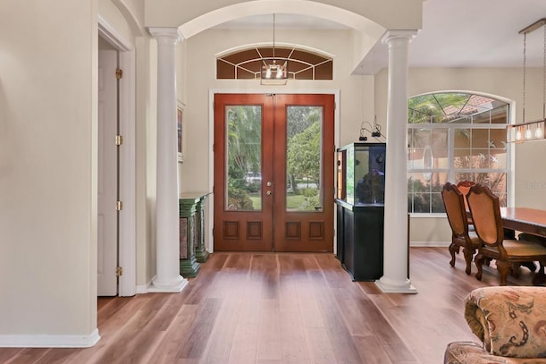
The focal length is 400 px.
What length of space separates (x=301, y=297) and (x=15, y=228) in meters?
2.54

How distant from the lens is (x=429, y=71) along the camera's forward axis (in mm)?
6774

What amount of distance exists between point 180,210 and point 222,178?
1.46 meters

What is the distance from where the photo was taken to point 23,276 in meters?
2.78

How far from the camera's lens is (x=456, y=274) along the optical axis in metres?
5.02

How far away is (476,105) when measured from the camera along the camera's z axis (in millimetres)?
6980

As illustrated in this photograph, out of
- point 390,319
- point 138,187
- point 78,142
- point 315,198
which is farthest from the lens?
point 315,198

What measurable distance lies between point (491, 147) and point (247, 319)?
5629mm

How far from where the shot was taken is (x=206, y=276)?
481cm

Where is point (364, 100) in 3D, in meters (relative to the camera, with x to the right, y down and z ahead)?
(1.42, -1.27, 6.30)

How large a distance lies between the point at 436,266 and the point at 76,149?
15.2ft

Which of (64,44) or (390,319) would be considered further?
(390,319)

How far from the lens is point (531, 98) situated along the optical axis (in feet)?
22.3

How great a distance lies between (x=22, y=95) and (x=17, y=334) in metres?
1.66

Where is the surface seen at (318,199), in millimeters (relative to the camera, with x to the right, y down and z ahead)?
(713, 280, 6312)

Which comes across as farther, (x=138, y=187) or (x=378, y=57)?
(x=378, y=57)

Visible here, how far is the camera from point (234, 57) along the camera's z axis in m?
6.30

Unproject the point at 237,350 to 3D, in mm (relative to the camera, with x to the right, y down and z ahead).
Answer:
(-248, 1163, 2778)

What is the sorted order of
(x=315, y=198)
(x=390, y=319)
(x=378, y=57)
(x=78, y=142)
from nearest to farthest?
(x=78, y=142) → (x=390, y=319) → (x=378, y=57) → (x=315, y=198)

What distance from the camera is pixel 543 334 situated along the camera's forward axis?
1.59 meters

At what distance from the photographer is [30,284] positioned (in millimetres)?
2784

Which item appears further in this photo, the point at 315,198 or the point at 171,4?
the point at 315,198

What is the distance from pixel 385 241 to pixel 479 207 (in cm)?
114
